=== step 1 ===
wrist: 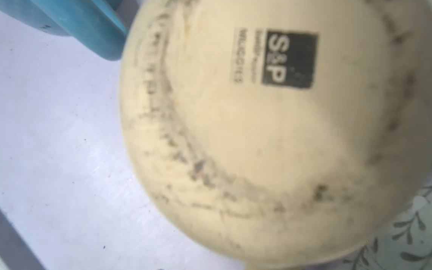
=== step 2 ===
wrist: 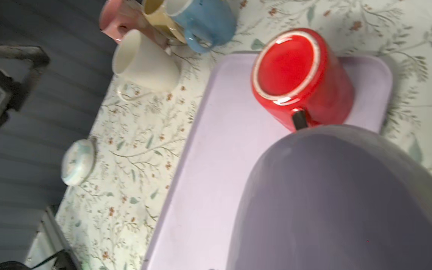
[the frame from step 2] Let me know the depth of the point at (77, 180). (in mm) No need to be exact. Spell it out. six hundred thirty-seven millimetres
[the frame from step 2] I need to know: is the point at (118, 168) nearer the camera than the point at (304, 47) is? no
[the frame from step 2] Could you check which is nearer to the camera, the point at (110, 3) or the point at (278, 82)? the point at (278, 82)
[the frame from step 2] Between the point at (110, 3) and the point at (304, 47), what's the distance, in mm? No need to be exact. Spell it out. four hundred sixty-six millimetres
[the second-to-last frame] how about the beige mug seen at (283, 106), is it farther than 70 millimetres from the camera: no
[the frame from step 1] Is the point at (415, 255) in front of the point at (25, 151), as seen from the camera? yes
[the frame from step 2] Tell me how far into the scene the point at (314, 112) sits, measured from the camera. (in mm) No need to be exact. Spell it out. two hundred forty-one millimetres
